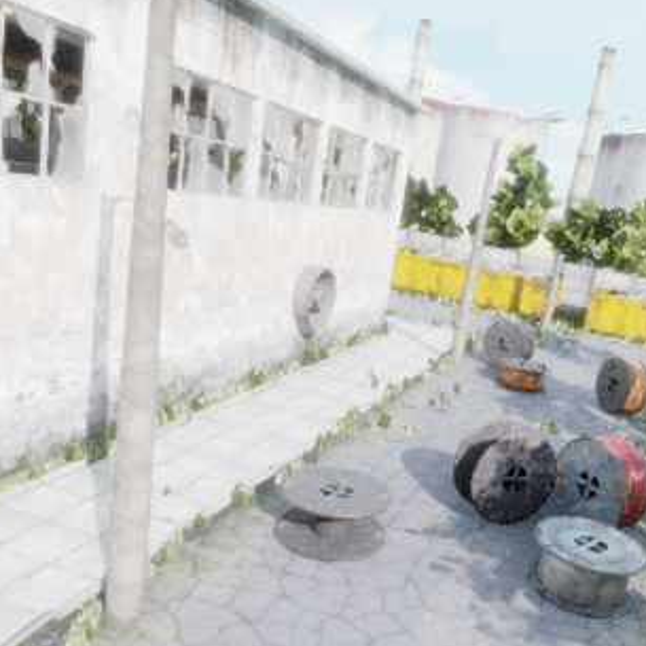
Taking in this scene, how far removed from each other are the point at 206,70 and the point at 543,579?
13.2 metres

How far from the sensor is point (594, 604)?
10.7m

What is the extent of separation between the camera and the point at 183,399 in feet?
60.6

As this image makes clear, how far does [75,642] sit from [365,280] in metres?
21.3

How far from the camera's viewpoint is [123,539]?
31.3 ft

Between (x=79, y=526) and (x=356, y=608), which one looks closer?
(x=356, y=608)

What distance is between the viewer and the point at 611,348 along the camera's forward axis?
37004 millimetres

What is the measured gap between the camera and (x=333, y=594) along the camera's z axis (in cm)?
1072

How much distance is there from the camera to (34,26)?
16.3m

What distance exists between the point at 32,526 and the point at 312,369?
1273cm

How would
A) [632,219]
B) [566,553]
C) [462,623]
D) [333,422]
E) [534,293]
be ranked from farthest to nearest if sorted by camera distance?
[632,219] → [534,293] → [333,422] → [566,553] → [462,623]

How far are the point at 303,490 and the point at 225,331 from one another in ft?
26.6

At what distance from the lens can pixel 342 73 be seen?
23.1 m

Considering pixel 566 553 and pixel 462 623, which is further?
pixel 566 553

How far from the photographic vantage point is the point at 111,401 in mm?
15965

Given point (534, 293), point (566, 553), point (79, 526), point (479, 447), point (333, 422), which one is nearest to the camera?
point (566, 553)

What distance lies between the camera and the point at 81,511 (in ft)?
41.7

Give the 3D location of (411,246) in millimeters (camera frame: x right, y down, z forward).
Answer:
(7220, -5789, 53188)

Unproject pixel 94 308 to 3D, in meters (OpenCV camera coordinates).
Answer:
(-4.43, -0.20, 14.98)

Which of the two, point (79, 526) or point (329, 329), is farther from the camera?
point (329, 329)

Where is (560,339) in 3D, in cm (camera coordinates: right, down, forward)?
(1277, 90, 3472)

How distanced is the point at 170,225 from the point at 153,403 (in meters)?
8.13

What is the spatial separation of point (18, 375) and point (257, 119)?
30.2 ft
